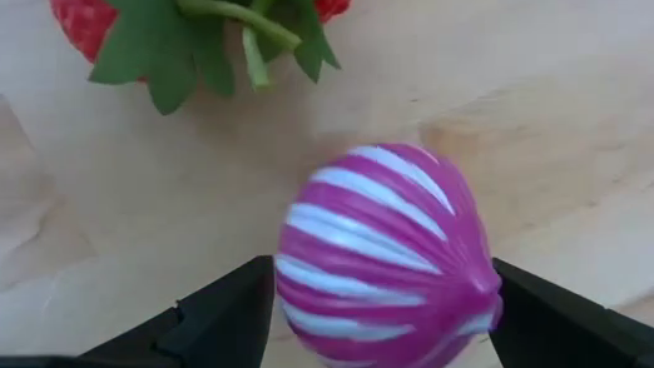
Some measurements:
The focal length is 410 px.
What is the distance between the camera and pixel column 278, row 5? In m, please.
0.084 m

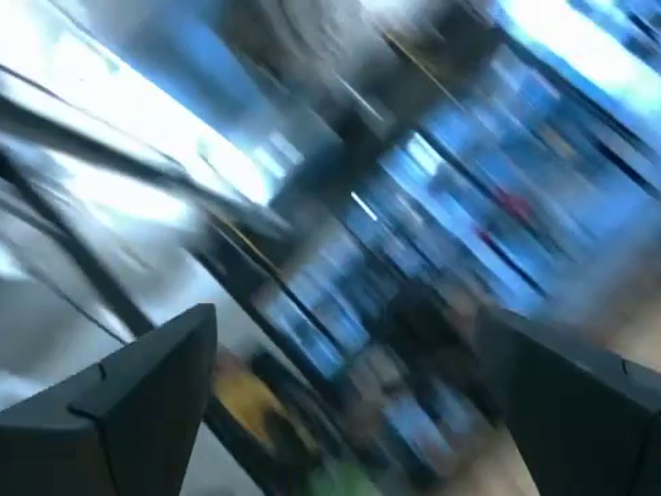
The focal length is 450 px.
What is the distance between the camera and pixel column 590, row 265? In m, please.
1.818 m

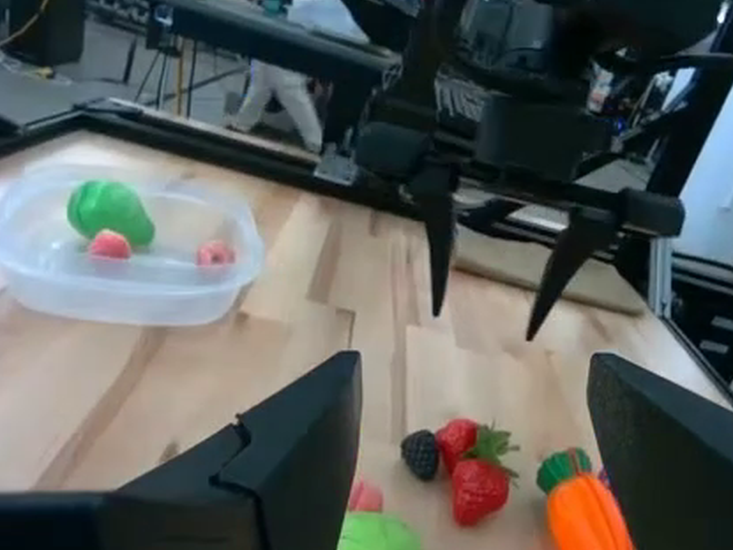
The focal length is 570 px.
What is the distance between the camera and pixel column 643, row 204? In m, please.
0.304 m

